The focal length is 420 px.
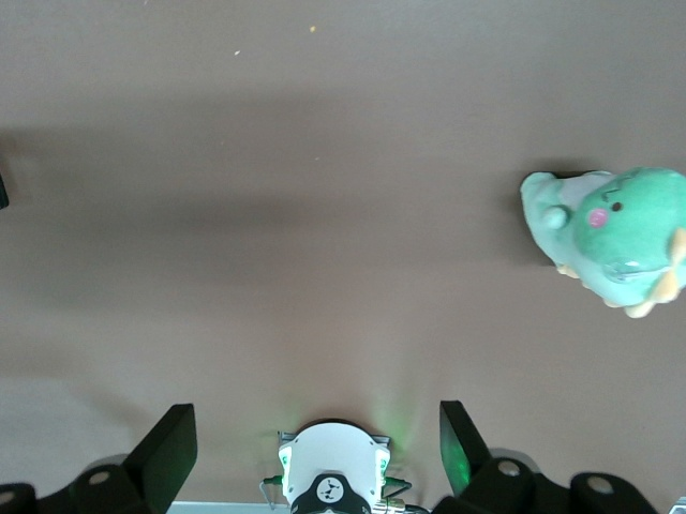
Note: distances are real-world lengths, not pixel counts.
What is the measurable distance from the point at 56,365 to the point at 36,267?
0.180 meters

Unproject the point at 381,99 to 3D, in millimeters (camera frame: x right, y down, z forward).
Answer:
(38, -173, 448)

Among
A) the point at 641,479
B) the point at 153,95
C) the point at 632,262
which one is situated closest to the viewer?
the point at 632,262

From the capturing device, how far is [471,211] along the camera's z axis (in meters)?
0.505

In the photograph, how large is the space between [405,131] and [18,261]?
0.538 m

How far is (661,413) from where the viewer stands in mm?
654

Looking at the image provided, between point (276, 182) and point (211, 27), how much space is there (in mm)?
173

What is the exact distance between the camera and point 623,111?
17.55 inches

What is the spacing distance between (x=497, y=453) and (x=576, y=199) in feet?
1.639

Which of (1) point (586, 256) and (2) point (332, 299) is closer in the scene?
(1) point (586, 256)

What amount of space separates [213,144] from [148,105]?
8.0 cm

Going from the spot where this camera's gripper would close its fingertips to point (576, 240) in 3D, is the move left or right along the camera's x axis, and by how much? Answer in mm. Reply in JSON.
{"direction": "right", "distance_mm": 224}

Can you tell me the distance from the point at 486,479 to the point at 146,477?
0.091 m

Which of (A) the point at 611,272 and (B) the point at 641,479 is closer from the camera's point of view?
(A) the point at 611,272

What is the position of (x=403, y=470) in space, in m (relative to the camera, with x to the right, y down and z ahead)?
(0.103, 0.379, 0.736)

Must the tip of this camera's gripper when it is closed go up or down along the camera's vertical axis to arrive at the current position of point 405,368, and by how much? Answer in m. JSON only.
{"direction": "down", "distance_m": 0.106}

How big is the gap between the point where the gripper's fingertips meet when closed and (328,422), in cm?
55.4

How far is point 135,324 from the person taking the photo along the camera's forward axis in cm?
60.0

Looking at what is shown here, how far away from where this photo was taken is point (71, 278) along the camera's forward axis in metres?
0.567

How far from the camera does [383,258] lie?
1.764ft

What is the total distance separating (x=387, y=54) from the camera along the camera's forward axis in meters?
0.427

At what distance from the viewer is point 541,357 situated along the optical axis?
1.990ft

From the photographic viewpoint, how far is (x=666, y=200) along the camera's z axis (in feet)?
1.065

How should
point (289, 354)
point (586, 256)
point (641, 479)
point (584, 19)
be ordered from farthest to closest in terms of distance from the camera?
point (641, 479), point (289, 354), point (584, 19), point (586, 256)

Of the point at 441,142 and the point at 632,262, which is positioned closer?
the point at 632,262

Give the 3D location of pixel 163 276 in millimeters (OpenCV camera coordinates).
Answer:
(-247, 25, 561)

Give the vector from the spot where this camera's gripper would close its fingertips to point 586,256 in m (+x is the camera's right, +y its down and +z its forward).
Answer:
(0.227, -0.062, 0.205)
